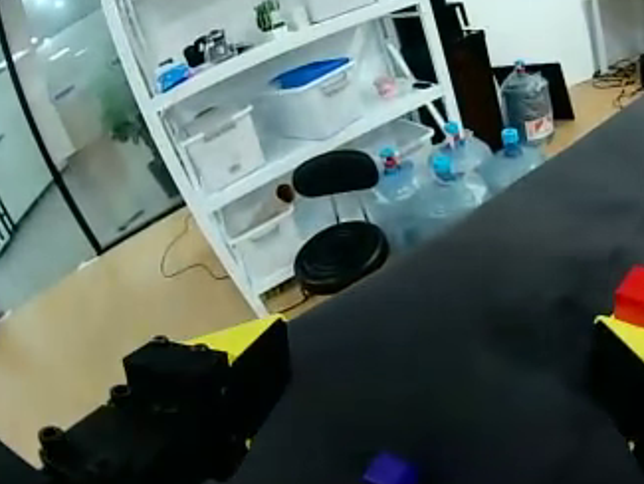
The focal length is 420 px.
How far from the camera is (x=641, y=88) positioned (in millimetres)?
1949

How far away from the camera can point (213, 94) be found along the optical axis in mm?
1739

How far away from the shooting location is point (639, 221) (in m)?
0.39

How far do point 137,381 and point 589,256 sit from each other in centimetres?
46.2

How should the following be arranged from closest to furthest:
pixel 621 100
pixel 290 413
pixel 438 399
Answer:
pixel 438 399, pixel 290 413, pixel 621 100

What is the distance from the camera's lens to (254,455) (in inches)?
15.18

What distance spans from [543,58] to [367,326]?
2458 millimetres

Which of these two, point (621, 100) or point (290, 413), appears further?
point (621, 100)

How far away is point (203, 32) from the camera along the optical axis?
5.353ft

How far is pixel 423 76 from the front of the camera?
182.8cm

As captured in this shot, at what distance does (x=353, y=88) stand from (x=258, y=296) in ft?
3.03

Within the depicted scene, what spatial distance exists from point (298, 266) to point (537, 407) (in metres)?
1.06

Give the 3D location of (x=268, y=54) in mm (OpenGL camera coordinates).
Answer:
(-219, 650, -1385)

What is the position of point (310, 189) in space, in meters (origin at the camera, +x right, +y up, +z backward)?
(-0.040, 0.171, -1.378)

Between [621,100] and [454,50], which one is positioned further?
[621,100]

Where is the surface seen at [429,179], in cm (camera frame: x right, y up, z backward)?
(36.5, 21.3, -138.2)

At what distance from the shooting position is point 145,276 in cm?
252.6

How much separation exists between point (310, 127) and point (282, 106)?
0.15m

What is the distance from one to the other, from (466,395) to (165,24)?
1.81 metres

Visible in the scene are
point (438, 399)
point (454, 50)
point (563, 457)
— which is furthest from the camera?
point (454, 50)

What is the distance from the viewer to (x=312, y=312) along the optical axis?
20.71 inches

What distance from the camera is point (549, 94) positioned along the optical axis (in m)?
1.86
